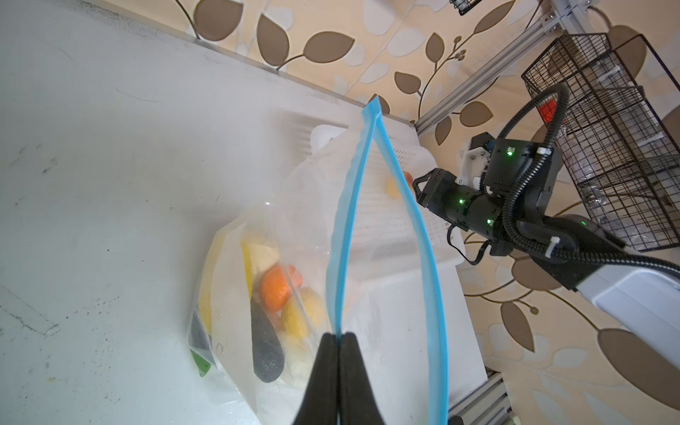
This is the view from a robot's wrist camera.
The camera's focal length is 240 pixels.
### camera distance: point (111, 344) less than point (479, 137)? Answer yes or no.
Yes.

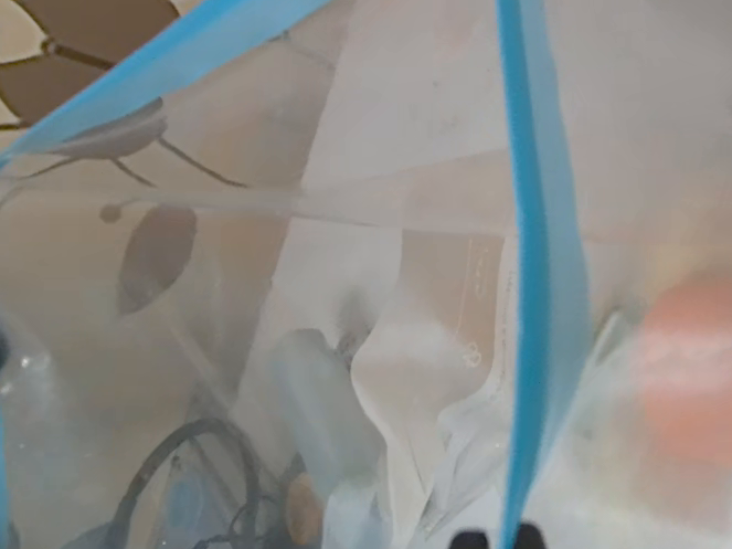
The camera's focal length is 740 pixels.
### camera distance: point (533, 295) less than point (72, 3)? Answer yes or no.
Yes.

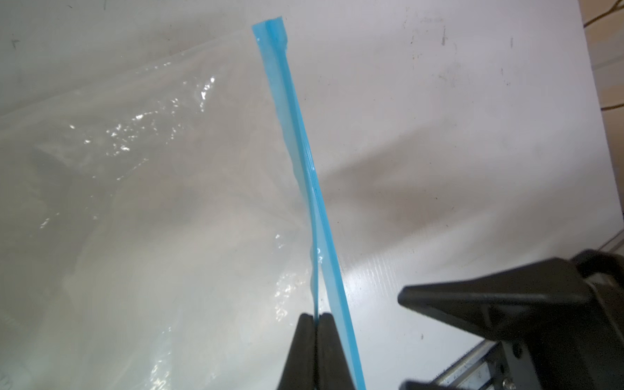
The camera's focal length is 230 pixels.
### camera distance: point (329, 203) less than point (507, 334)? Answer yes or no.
No.

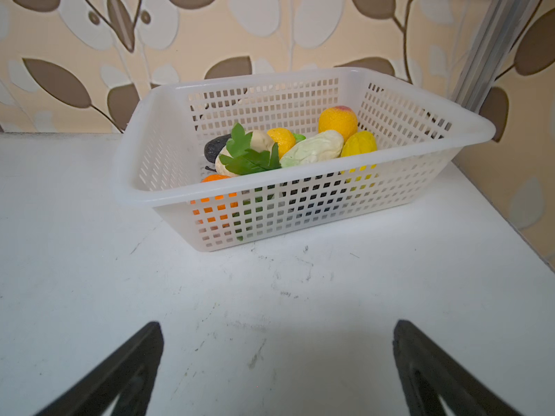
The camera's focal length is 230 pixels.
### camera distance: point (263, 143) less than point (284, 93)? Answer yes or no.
Yes.

